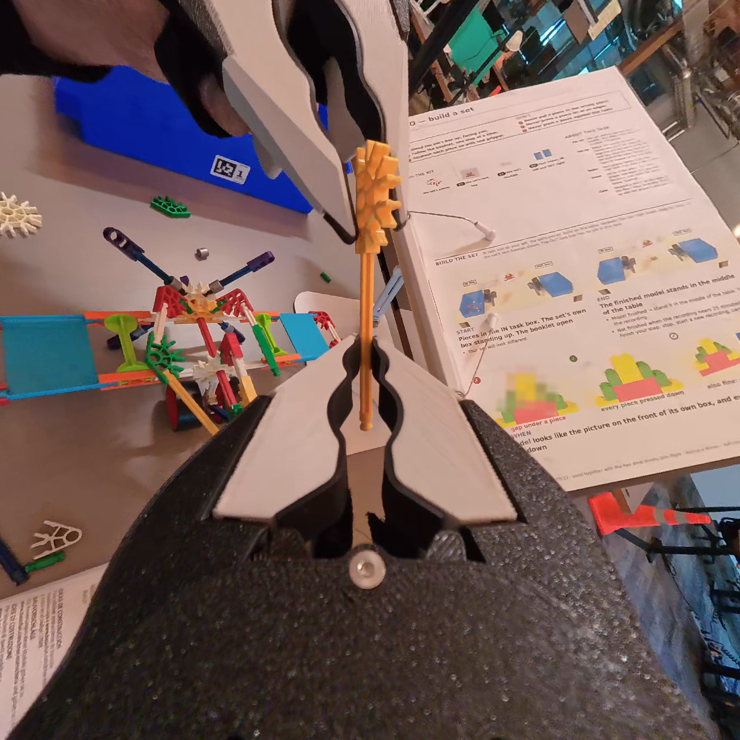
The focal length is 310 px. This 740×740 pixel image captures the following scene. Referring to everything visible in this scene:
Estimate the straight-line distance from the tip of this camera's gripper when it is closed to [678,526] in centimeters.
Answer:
573.4

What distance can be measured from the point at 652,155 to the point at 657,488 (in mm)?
4921

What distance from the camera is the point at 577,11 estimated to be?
5.144ft

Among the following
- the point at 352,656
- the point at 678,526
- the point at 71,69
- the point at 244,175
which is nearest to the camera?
the point at 352,656

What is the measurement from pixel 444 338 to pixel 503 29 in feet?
14.48

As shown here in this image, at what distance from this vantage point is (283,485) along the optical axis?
0.07m

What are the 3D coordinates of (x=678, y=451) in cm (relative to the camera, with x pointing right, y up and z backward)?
(24.2, -6.4, -24.3)

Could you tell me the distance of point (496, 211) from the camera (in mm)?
325

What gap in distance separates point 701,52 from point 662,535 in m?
6.99

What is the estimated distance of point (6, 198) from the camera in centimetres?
25.5

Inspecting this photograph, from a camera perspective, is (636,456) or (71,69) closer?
(71,69)

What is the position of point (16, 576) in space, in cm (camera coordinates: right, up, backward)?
(-21.7, -12.7, -19.0)

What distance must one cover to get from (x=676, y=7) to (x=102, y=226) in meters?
7.57

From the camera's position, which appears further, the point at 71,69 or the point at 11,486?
the point at 11,486

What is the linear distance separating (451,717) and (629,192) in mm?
435

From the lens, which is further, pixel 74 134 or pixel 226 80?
pixel 74 134

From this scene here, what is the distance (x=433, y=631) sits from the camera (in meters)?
0.04

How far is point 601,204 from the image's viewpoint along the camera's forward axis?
0.31 m

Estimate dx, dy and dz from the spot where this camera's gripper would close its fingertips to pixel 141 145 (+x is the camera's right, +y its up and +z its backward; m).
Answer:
(-0.242, 0.222, -0.176)

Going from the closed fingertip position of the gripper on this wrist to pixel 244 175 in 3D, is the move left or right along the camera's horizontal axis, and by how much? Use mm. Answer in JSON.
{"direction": "left", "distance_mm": 159}

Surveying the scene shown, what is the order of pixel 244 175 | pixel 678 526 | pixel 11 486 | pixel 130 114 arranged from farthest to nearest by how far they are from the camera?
pixel 678 526, pixel 244 175, pixel 130 114, pixel 11 486

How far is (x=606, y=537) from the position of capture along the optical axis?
267.2 cm

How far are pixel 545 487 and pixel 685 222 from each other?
388 millimetres

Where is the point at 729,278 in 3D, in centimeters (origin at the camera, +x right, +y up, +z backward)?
(32.5, 8.3, -28.0)

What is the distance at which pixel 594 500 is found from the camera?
2.66 metres

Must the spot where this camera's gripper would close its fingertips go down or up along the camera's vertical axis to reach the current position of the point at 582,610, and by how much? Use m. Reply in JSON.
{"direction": "down", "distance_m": 0.054}

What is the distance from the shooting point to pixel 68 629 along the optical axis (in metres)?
0.19
